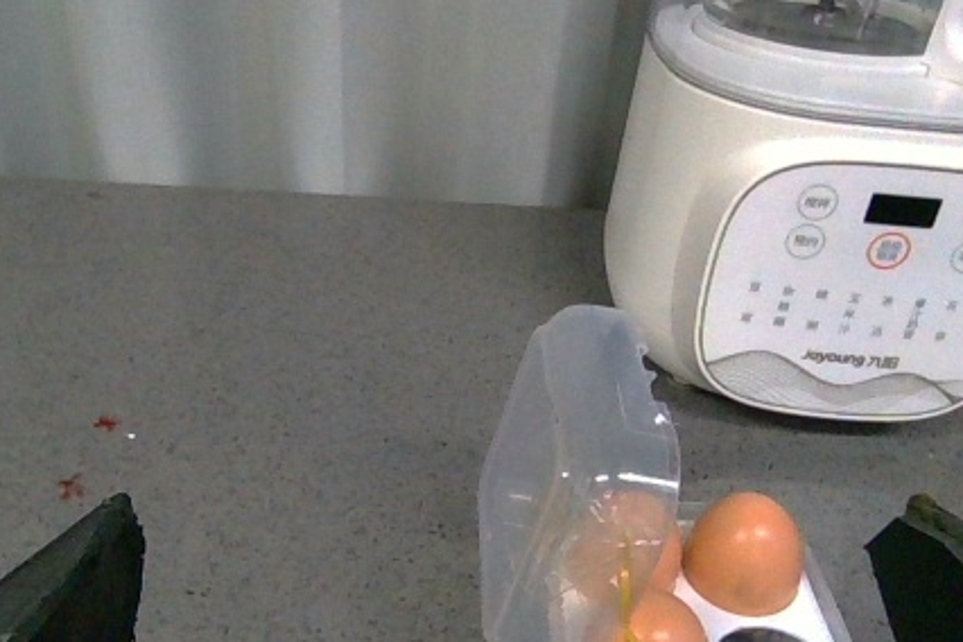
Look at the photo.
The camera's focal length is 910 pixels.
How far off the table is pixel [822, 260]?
10.8 cm
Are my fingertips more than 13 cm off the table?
Yes
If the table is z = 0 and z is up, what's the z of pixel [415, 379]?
0.0 cm
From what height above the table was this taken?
27.7 cm
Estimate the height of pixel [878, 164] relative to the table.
15.5 cm
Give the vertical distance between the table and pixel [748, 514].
6.0 cm
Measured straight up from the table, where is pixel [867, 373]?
5.2 cm
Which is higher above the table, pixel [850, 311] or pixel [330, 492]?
Pixel [850, 311]
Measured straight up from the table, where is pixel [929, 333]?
7.7 cm
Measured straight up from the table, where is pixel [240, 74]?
9.3 cm
